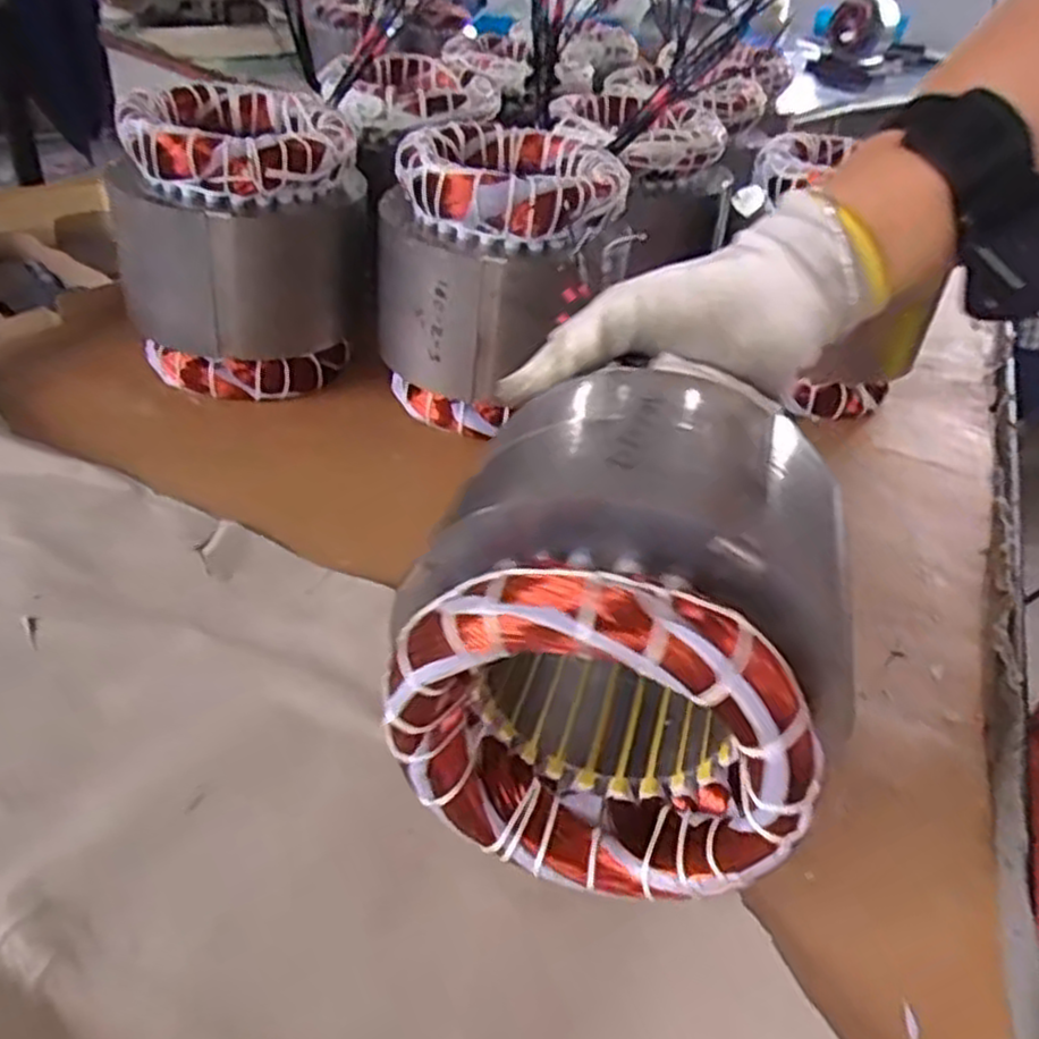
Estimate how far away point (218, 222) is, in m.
0.484
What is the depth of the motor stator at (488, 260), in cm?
53.4
